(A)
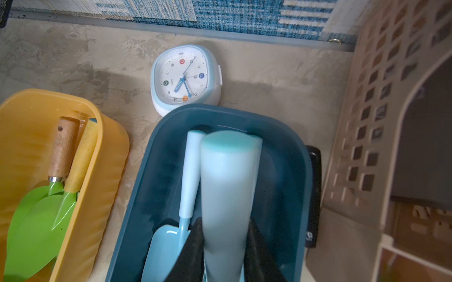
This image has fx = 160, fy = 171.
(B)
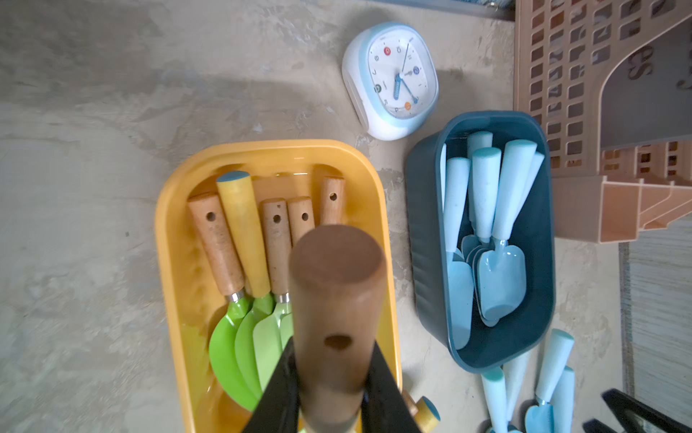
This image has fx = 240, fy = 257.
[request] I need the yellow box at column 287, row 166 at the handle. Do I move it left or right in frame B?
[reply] right
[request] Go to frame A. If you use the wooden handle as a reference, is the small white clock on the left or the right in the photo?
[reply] right
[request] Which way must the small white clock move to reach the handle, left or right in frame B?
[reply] right
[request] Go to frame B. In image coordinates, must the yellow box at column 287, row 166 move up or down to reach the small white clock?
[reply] up
